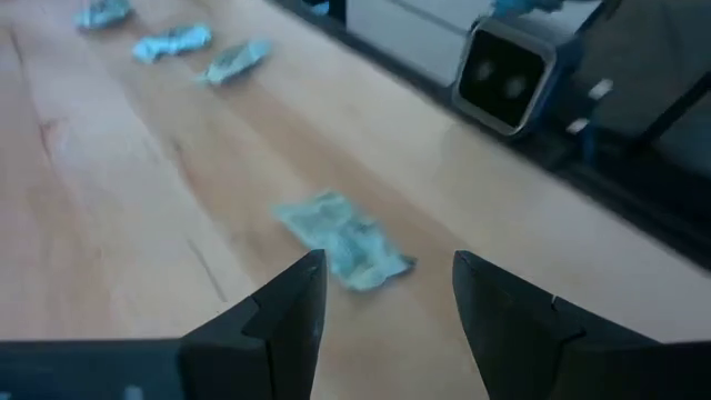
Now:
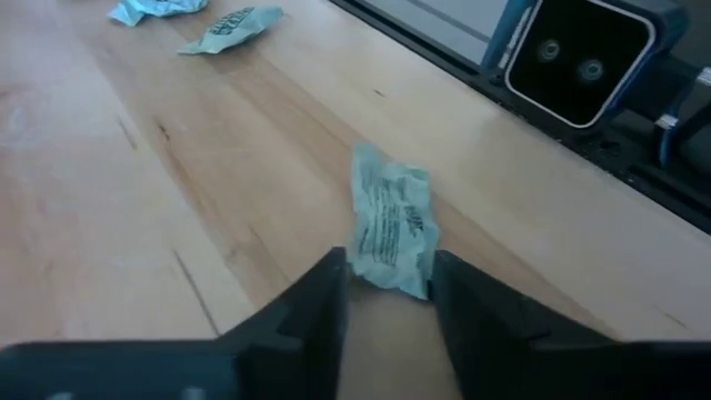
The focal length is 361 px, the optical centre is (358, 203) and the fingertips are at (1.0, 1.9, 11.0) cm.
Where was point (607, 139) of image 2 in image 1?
[538, 141]
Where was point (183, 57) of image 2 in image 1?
[193, 87]
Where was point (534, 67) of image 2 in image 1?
[474, 85]
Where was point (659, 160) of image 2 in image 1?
[583, 156]
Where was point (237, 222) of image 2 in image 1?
[237, 218]
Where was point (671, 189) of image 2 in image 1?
[590, 179]
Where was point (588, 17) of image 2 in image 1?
[505, 48]
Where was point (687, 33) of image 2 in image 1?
[587, 55]
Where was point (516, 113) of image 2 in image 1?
[469, 122]
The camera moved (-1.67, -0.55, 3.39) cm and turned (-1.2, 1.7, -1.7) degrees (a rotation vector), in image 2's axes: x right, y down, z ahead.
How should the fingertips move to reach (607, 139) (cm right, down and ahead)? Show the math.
Same point in image 1: (538, 141)
Lens distortion: small
Without the rotation = (538, 141) rotated by (1.2, -1.7, 1.7) degrees = (527, 139)
Parallax in x = 527 - 607 = -80 px
Pixels from centre = 527 - 358 = 169 px
Depth = (focal length * move right - pixels from centre * move ahead) / parallax = (361 * (-1.67) - 169 * 3.39) / (-80) = (-602.87 - 572.91) / (-80) = -1175.78 / (-80) = 14.7 cm
Right of the camera = (x - centre x) * depth / focal length = (607 - 358) * 14.7 / 361 = 10.1 cm
Down from the camera = (y - centre y) * depth / focal length = (139 - 203) * 14.7 / 361 = -2.6 cm
Offset = (right, down, depth) - fingertips = (10.1, -2.6, 14.7) - (1.0, 1.9, 11.0) = (9.1, -4.5, 3.7) cm
Between the fingers? no
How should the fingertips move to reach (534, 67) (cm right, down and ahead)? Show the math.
Same point in image 1: (474, 85)
Lens distortion: small
Without the rotation = (474, 85) rotated by (1.2, -1.7, 1.7) degrees = (467, 81)
Parallax in x = 467 - 534 = -67 px
Pixels from centre = 467 - 358 = 109 px
Depth = (focal length * move right - pixels from centre * move ahead) / parallax = (361 * (-1.67) - 109 * 3.39) / (-67) = (-602.87 - 369.51) / (-67) = -972.38 / (-67) = 14.5 cm
Right of the camera = (x - centre x) * depth / focal length = (534 - 358) * 14.5 / 361 = 7.1 cm
Down from the camera = (y - centre y) * depth / focal length = (67 - 203) * 14.5 / 361 = -5.5 cm
Offset = (right, down, depth) - fingertips = (7.1, -5.5, 14.5) - (1.0, 1.9, 11.0) = (6.1, -7.4, 3.5) cm
Between the fingers? no
